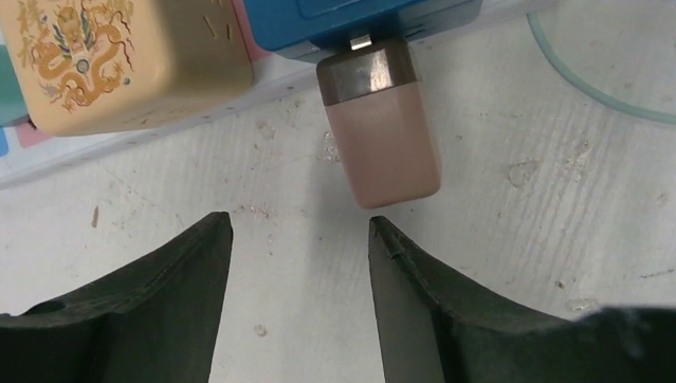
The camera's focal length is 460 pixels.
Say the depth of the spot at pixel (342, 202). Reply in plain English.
The camera sees the spot at pixel (342, 202) at a depth of 8.3 inches.
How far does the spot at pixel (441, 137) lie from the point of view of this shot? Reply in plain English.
The distance from the camera to the spot at pixel (441, 137) is 7.7 inches.
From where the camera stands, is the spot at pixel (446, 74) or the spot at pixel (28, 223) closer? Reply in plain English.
Comparing the spot at pixel (446, 74) with the spot at pixel (28, 223), the nearer to the camera is the spot at pixel (446, 74).
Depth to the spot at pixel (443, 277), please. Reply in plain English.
By my estimate, the spot at pixel (443, 277) is 3.7 inches from the camera.
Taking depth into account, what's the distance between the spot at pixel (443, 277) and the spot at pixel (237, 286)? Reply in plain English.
distance from the spot at pixel (443, 277) to the spot at pixel (237, 286) is roughly 6.2 inches
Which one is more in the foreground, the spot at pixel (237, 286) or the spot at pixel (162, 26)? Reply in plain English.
Between the spot at pixel (237, 286) and the spot at pixel (162, 26), the lens is nearest to the spot at pixel (162, 26).
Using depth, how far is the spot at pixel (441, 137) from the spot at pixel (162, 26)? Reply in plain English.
A straight line from the spot at pixel (441, 137) to the spot at pixel (162, 26) would be 4.7 inches long.
